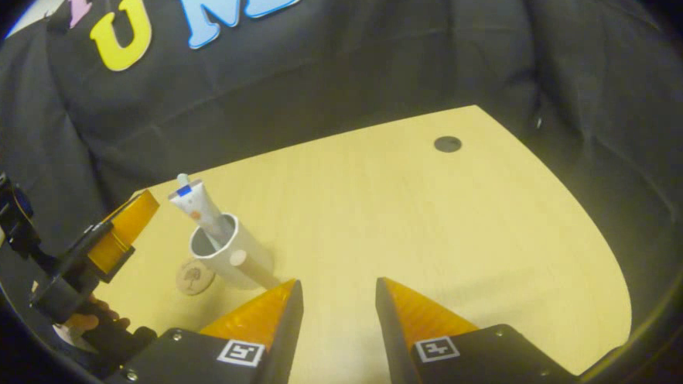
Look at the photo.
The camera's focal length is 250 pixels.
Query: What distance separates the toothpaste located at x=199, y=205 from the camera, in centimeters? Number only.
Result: 25.3
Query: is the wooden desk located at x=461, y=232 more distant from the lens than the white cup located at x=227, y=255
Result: yes
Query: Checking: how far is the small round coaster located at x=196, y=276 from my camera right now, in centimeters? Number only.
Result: 34.4
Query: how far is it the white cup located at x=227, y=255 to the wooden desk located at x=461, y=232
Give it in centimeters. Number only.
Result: 29.6
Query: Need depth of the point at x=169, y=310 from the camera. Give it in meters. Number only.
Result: 0.295
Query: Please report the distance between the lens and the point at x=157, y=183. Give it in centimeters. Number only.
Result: 76.5
